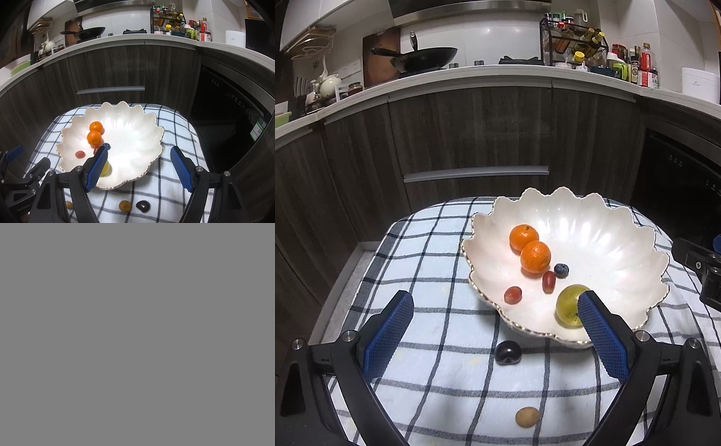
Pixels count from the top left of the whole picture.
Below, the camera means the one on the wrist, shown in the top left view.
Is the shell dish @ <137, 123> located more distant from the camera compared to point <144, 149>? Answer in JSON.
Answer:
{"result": true}
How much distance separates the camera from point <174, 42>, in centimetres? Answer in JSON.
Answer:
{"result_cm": 53.3}
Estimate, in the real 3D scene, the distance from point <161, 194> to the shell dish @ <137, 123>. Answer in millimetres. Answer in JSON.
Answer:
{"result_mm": 216}
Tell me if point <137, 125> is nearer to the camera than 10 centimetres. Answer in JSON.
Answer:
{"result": false}
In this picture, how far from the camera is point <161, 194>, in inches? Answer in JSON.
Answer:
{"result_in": 7.1}
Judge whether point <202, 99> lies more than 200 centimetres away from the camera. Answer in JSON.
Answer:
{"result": false}
